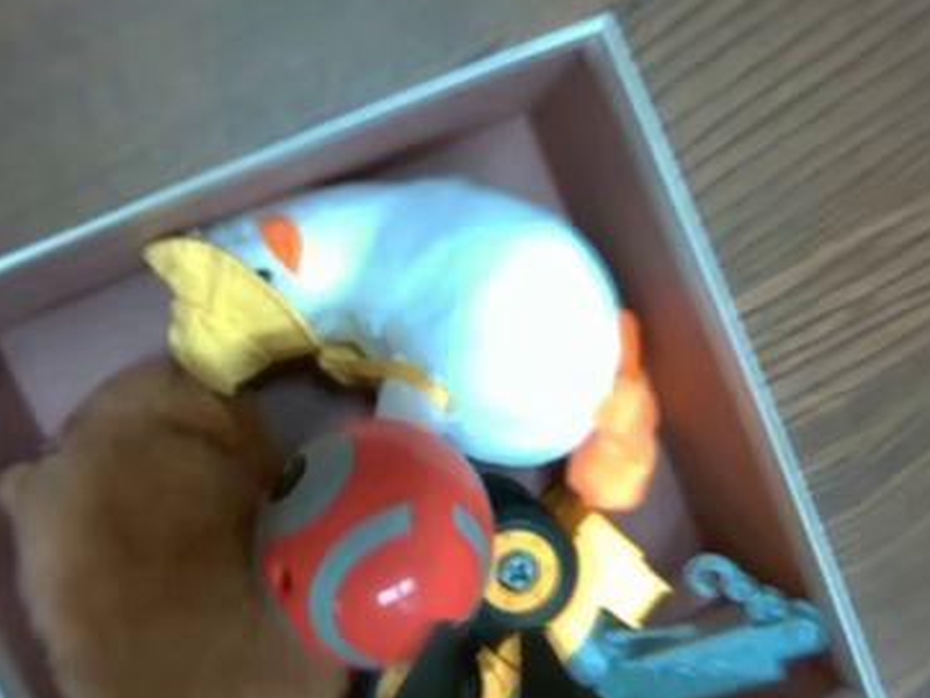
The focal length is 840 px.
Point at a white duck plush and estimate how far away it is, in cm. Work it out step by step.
Location: (428, 271)
Opposite edges: (248, 213), (653, 400)
Apparent size = √((653 - 248)² + (400 - 213)²) = 446 px
True size ≈ 12.5 cm
Distance from the camera = focal length × true size / apparent size = 840 × 12.5 / 446 = 23.5 cm
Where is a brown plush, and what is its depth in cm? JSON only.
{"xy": [194, 686], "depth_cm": 19.8}
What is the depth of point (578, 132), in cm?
24.1
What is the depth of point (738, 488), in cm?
24.8
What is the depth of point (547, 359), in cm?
21.8
